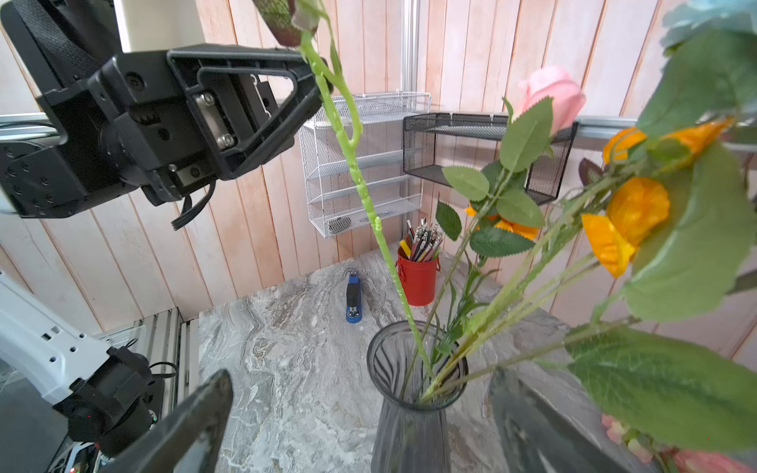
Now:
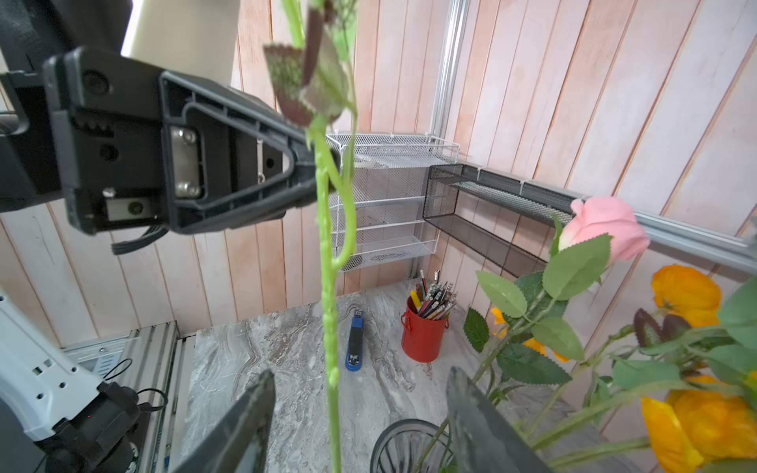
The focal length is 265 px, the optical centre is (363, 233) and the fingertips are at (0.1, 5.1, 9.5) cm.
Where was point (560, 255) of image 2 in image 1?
[511, 128]
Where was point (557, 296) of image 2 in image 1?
[513, 168]
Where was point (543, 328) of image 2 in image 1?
[506, 203]
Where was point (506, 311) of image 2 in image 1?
[472, 197]
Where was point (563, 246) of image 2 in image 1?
[513, 120]
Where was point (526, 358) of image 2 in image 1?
[496, 237]
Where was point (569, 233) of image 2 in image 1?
[518, 110]
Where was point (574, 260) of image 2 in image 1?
[523, 130]
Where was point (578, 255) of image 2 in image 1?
[525, 124]
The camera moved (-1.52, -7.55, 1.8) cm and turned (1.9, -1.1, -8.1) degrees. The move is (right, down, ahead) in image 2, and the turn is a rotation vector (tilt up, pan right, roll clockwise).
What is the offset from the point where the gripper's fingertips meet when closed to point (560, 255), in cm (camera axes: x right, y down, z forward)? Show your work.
In image 1: (511, 128)
Lens distortion: small, but non-square pixels can throw off triangulation
Depth ≈ 21.2 cm
Right of the camera ≈ 15.9 cm
Down from the camera ≈ 1.7 cm
From the fingertips = (right, down, depth) - fingertips = (15.9, 1.7, 21.2) - (0.1, 5.1, 9.5) = (15.8, -3.4, 11.7) cm
Between the fingers? no
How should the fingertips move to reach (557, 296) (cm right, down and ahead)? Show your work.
In image 1: (513, 168)
Lens distortion: small, but non-square pixels can throw off triangulation
Depth ≈ 21.9 cm
Right of the camera ≈ 16.2 cm
Down from the camera ≈ 4.9 cm
From the fingertips = (right, down, depth) - fingertips = (16.2, 4.9, 21.9) - (0.1, 5.1, 9.5) = (16.1, -0.2, 12.4) cm
Between the fingers? no
